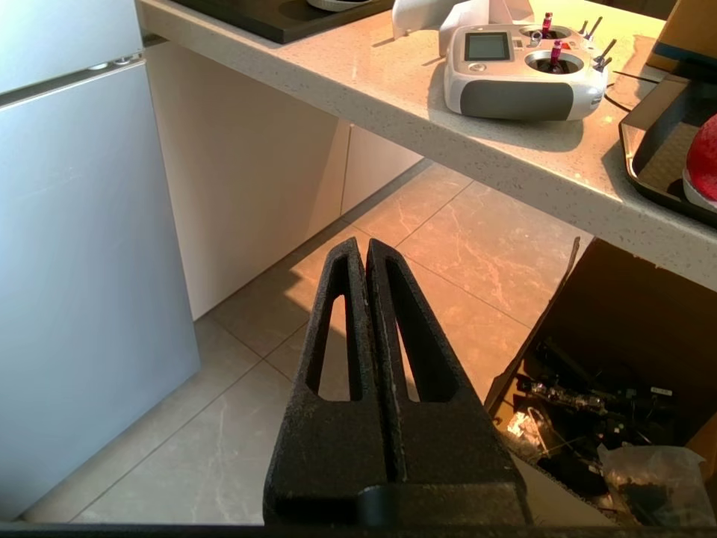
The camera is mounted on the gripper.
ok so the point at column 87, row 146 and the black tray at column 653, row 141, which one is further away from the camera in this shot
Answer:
The point at column 87, row 146
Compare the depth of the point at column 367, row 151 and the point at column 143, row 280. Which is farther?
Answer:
The point at column 367, row 151
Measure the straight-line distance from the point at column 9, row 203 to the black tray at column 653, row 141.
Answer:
747 mm
